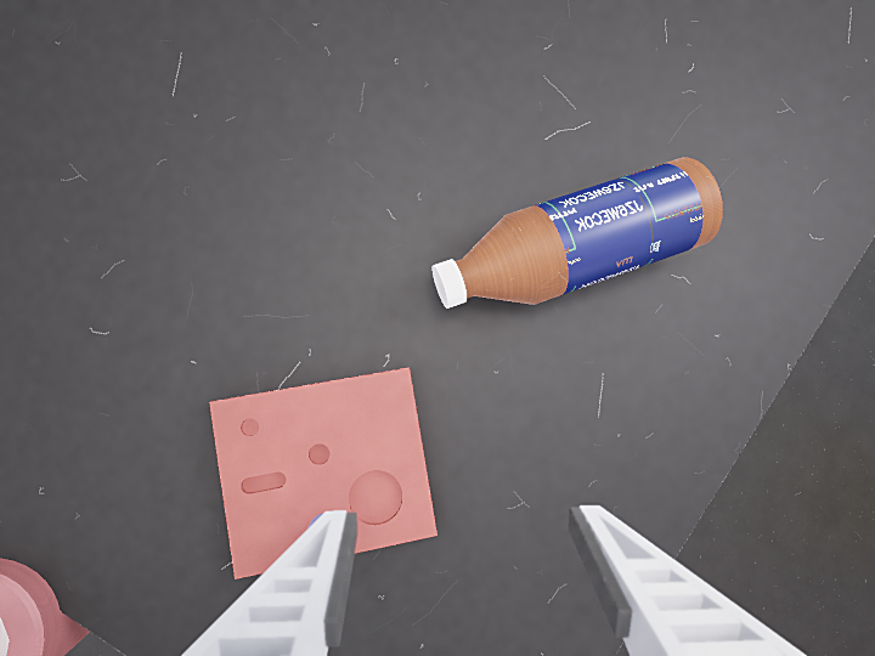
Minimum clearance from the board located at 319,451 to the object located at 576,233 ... 48mm
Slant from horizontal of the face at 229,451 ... 0°
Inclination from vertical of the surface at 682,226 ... 59°
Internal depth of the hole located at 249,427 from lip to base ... 3mm
